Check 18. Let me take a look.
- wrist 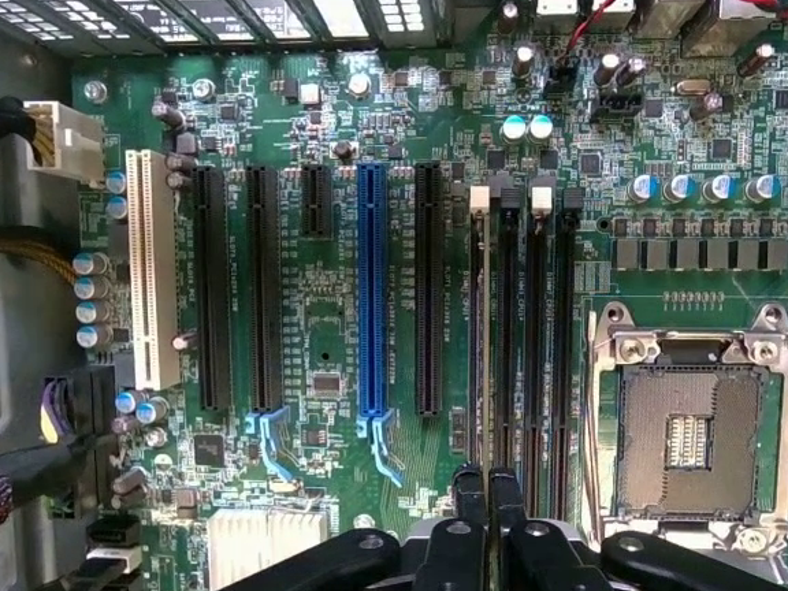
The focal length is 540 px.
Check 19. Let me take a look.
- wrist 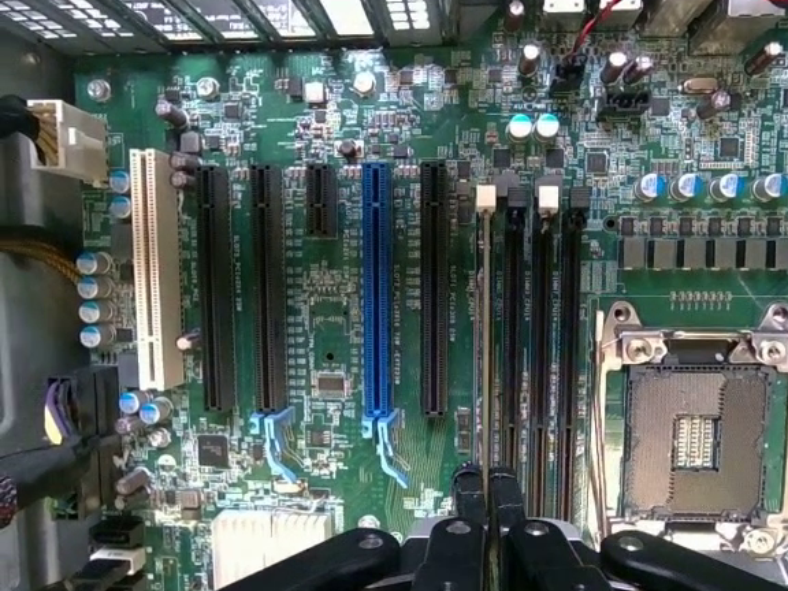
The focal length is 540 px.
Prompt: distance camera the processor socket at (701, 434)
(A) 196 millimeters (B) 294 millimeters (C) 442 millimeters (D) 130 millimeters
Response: (A)

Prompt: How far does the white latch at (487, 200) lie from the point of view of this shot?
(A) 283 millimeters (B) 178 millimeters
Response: (B)

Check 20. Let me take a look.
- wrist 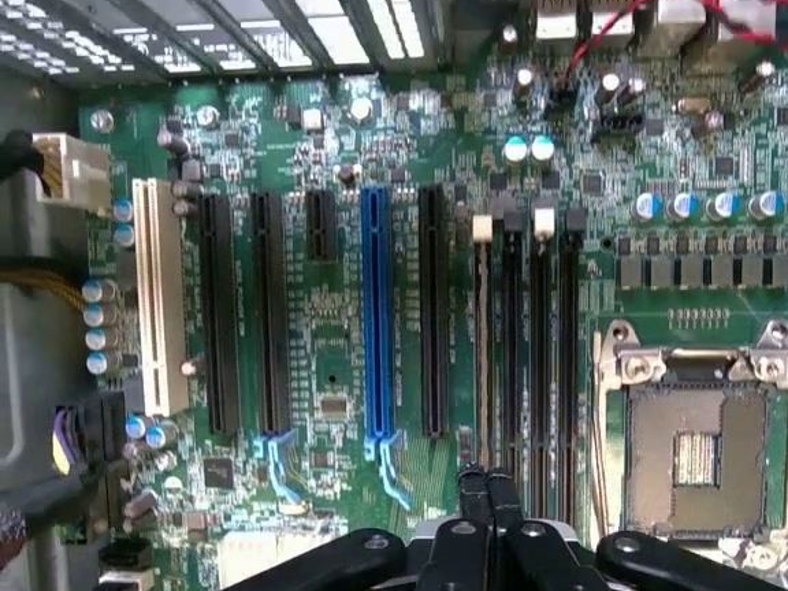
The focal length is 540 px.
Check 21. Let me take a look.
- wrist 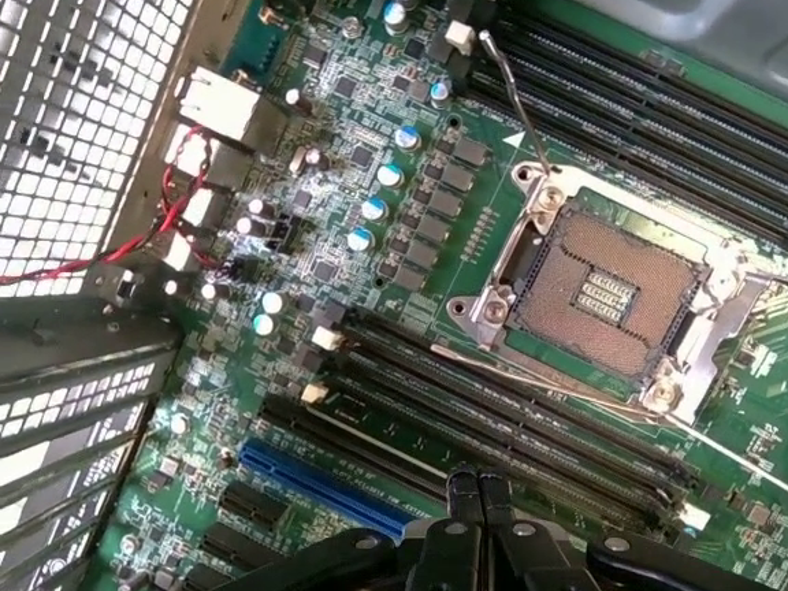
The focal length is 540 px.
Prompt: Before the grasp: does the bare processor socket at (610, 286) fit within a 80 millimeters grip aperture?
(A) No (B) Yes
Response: (B)

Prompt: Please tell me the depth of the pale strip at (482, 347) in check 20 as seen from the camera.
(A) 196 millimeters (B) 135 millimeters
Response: (A)

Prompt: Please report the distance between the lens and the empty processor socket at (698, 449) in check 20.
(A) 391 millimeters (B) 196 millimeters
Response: (B)

